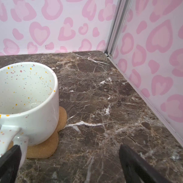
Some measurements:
The image puts the speckled white mug at (22, 98) at a depth of 16.1 centimetres.
The distance between the lens and the point at (161, 132) is 23.4 centimetres.
Straight-line distance, the speckled white mug at (22, 98) to the cork paw at (44, 147): 8.8 centimetres.
From the viewpoint of this photo, the cork paw at (44, 147) is 15.3 centimetres away.
The z-distance from the camera to the point at (110, 25) is 43.6 centimetres.
From the camera's viewpoint, the closer of the point at (147, 126) and the point at (102, 21) is the point at (147, 126).
